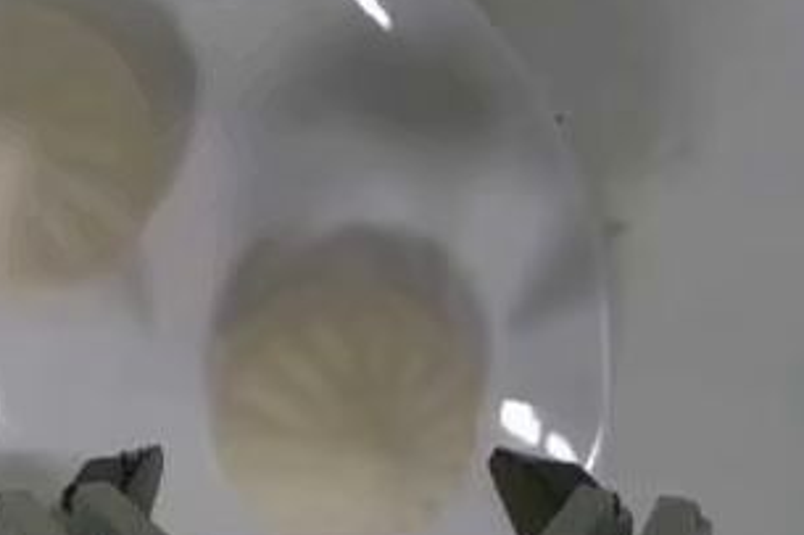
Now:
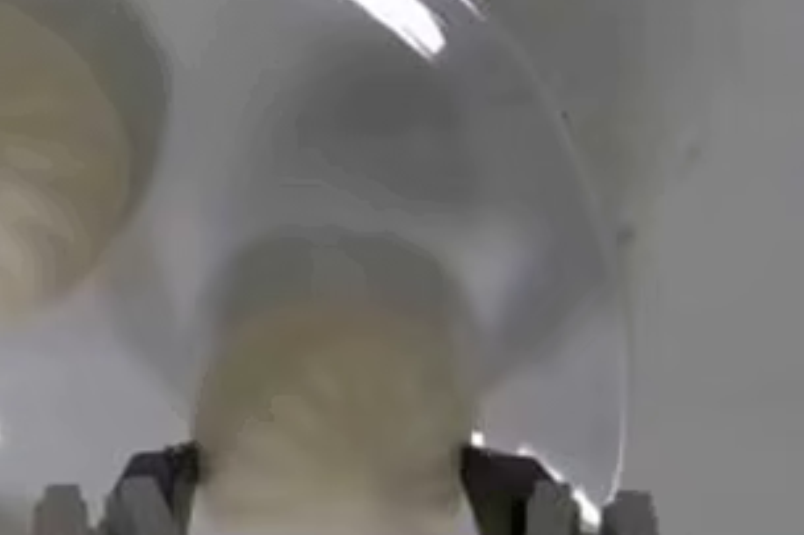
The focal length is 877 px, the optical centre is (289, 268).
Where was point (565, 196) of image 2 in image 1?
[557, 190]
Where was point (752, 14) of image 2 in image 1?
[736, 25]
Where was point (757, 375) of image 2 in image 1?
[734, 359]
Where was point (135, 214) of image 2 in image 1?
[165, 199]
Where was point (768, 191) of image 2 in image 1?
[748, 188]
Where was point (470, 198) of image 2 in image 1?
[470, 191]
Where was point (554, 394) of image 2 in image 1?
[544, 371]
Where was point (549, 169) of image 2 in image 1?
[543, 165]
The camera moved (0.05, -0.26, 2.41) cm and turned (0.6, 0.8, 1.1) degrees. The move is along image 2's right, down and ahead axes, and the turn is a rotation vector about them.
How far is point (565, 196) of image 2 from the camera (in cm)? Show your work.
Match in image 1: (557, 190)
Lens distortion: small
Without the rotation = (557, 190) rotated by (-0.6, -0.8, -1.1) degrees = (542, 195)
Disparity in x = 542 − 565 = -23 px
Pixels from centre = 542 − 289 = 253 px
Depth = (focal length × move right − pixels from centre × move ahead) ÷ disparity = (877 × 0.05 − 253 × 2.41) ÷ (-23) = (43.85 − 609.73) ÷ (-23) = -565.88 ÷ (-23) = 24.6 cm
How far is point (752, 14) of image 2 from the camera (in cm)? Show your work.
Match in image 1: (736, 25)
Lens distortion: small
Without the rotation = (736, 25) rotated by (-0.6, -0.8, -1.1) degrees = (715, 28)
Disparity in x = 715 − 752 = -37 px
Pixels from centre = 715 − 289 = 426 px
Depth = (focal length × move right − pixels from centre × move ahead) ÷ disparity = (877 × 0.05 − 426 × 2.41) ÷ (-37) = (43.85 − 1026.66) ÷ (-37) = -982.81 ÷ (-37) = 26.6 cm
